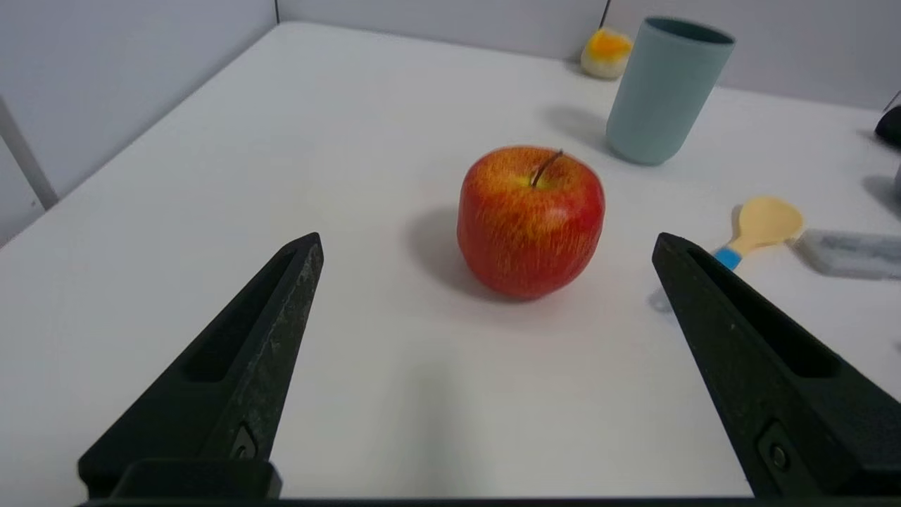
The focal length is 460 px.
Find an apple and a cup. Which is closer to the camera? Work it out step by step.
Apple: pixel (530, 219), depth ≈ 21.1 cm
Cup: pixel (683, 50), depth ≈ 32.5 cm
Compare the depths: 21.1 < 32.5
Answer: apple
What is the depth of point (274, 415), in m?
0.088
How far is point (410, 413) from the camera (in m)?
0.198
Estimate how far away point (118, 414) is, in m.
0.182
